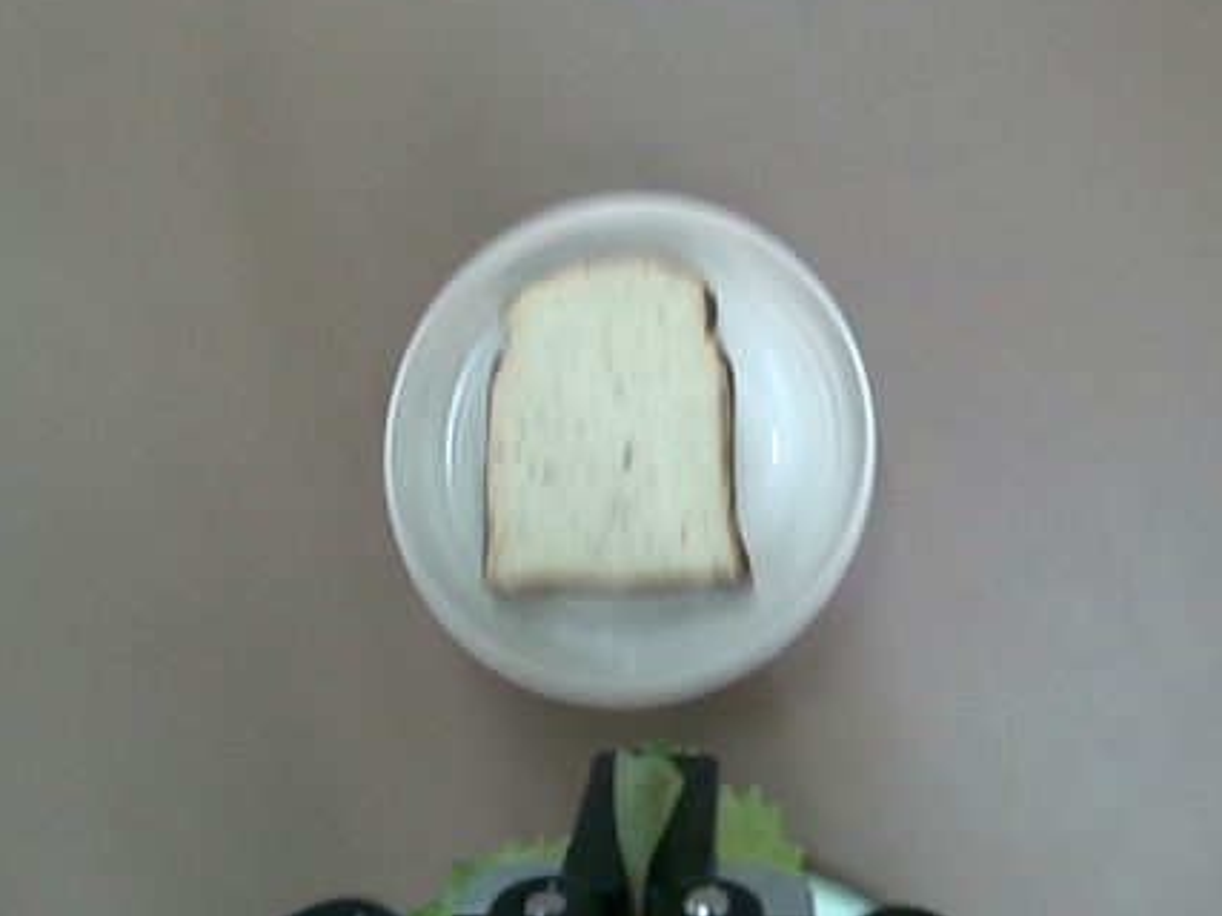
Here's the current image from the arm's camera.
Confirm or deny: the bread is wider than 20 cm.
No
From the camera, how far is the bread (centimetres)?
I'd say 44.6 cm.
